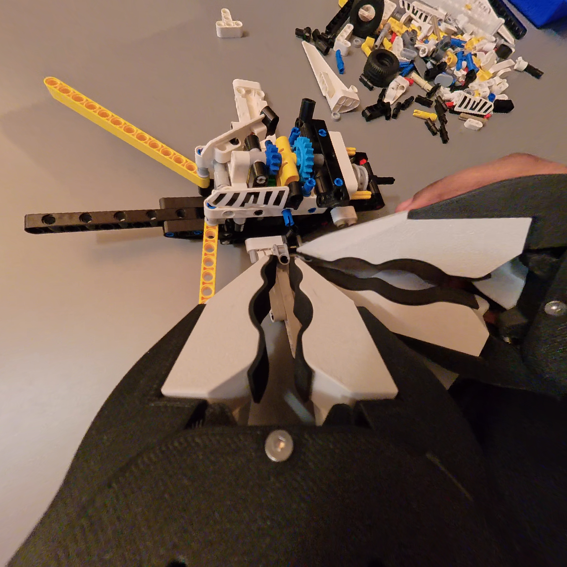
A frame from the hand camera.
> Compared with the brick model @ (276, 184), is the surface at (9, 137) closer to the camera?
No
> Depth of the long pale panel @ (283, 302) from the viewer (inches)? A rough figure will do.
Roughly 6 in from the viewpoint.
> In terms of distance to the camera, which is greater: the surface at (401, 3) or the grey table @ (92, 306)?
Looks like the surface at (401, 3).
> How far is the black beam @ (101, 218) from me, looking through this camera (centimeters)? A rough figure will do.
About 13 cm from the camera.
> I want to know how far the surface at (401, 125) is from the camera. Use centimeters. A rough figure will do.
The surface at (401, 125) sits about 22 cm away.
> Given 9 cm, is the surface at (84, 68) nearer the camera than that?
No
